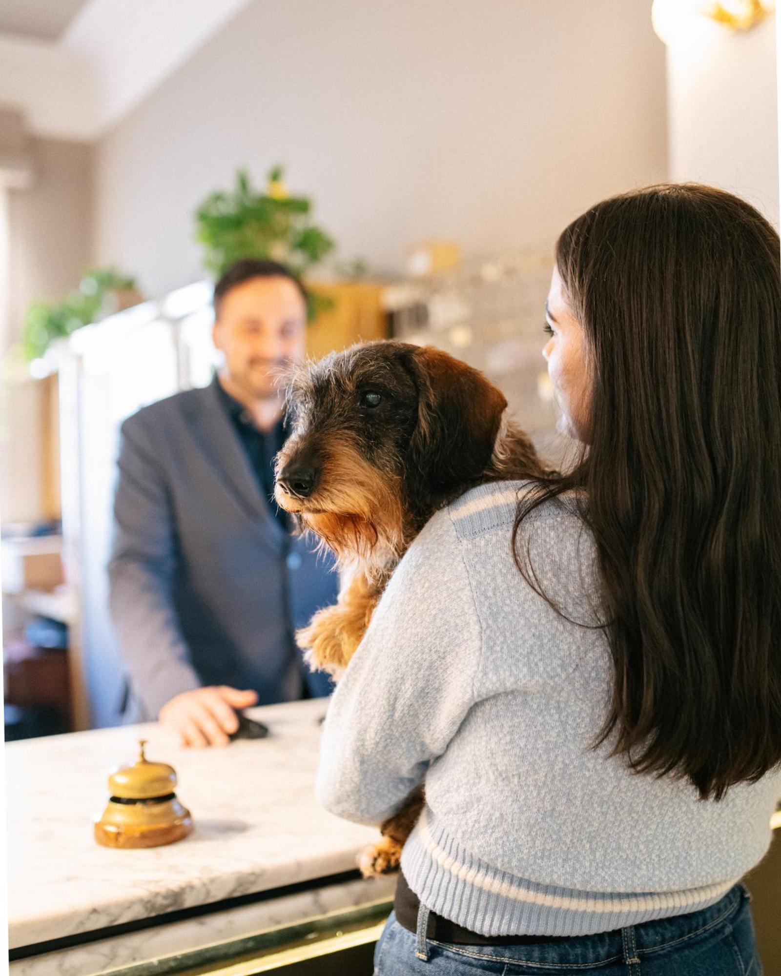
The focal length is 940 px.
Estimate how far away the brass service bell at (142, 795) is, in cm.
104.3
